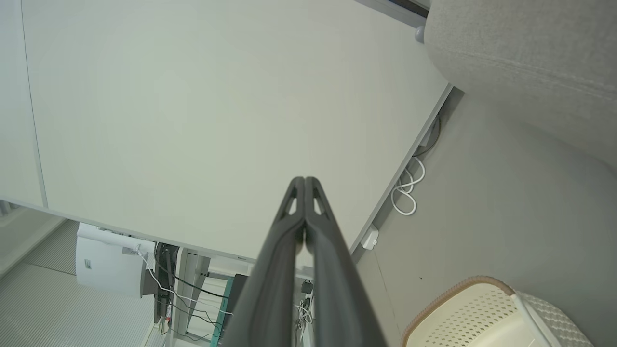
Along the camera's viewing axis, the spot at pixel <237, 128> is 0.72 m out.
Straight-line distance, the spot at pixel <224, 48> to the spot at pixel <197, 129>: 0.25 m.
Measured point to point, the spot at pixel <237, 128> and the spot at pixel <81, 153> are 0.52 m apart.
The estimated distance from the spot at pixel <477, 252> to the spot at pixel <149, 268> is 1.51 m.
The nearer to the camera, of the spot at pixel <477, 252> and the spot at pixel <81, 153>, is the spot at pixel <477, 252>.
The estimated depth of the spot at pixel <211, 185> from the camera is 0.82 m.
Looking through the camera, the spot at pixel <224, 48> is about 0.61 m away.
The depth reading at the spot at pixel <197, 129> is 0.72 m.
